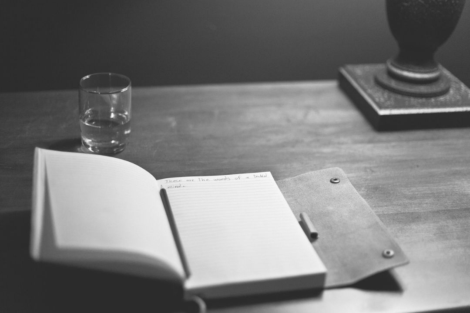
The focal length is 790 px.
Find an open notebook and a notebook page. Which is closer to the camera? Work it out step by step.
Open notebook: pixel (146, 239), depth ≈ 69.2 cm
Notebook page: pixel (239, 230), depth ≈ 76.8 cm
Comparison: 69.2 < 76.8
Closer: open notebook
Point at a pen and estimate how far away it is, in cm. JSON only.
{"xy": [174, 230], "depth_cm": 76.7}
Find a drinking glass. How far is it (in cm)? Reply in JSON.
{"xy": [105, 112], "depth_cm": 92.3}
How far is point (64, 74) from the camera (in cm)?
121.0
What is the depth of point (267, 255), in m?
0.737
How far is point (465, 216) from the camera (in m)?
0.850
